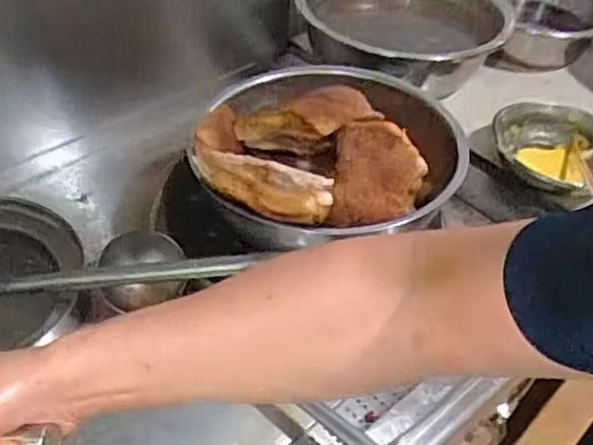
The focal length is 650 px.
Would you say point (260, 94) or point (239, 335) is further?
point (260, 94)

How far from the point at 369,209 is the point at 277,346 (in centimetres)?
47.2

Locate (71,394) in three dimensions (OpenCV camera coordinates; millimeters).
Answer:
(-141, 108, 390)

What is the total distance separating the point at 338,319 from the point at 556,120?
1.013m

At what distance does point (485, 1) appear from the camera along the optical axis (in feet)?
5.337

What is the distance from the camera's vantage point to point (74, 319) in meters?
0.845

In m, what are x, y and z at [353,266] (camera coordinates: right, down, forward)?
(0.033, 0.028, 0.386)

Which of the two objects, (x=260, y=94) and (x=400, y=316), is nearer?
(x=400, y=316)

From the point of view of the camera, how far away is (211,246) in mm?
936

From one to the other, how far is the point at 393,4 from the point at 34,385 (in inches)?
55.31

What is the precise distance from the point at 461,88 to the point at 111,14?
2.469ft

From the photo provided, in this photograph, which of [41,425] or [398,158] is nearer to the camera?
[41,425]

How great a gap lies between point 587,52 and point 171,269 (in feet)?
3.581

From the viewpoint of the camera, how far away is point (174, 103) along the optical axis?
1311mm

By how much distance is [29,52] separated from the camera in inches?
48.50

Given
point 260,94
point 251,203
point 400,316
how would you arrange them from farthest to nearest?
point 260,94 > point 251,203 > point 400,316

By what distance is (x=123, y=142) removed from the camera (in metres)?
1.212

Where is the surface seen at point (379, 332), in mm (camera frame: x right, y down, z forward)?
(48, 66, 379)

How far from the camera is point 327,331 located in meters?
0.382

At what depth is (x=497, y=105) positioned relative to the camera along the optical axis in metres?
1.448

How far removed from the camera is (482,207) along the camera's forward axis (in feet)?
3.596

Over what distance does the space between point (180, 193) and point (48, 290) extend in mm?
224

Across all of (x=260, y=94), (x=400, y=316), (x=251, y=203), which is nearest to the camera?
(x=400, y=316)
